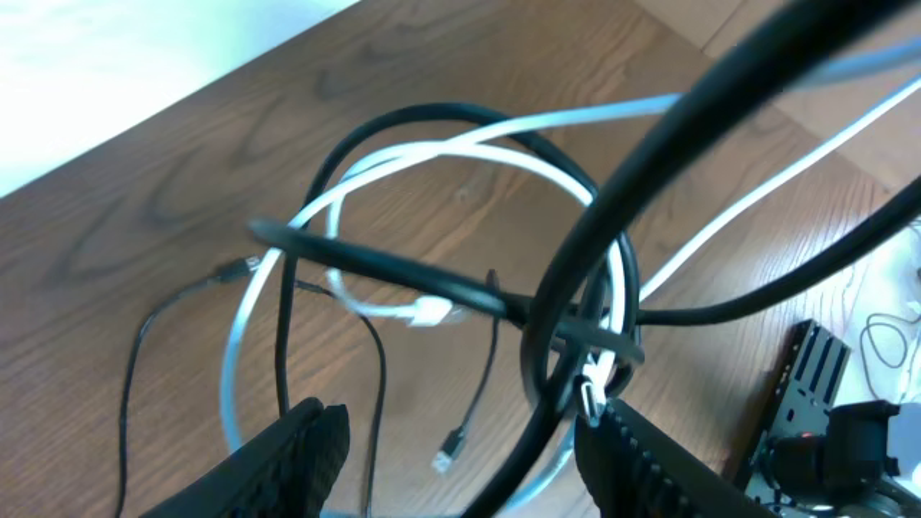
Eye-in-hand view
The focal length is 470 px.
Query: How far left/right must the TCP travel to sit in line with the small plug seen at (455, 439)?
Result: 0.008 meters to the left
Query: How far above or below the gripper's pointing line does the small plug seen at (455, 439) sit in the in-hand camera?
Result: 0.281 meters down
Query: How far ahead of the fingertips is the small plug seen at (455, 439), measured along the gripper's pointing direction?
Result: 0.257 meters
